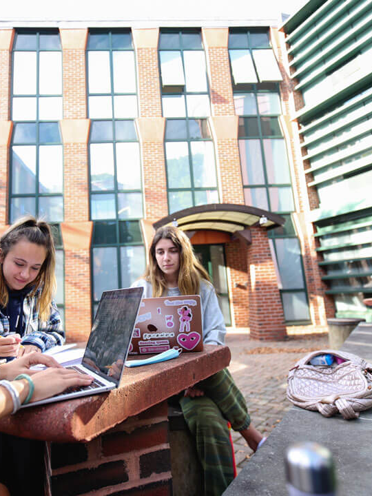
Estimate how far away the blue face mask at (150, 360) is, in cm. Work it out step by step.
Edge pixels: (125, 366), (181, 351)
True size ≈ 27.5 cm
Apparent size = √((181 - 125)² + (366 - 351)²) = 58 px
Focal length ≈ 340 px
Distance from the camera = focal length × true size / apparent size = 340 × 27.5 / 58 = 161.2 cm
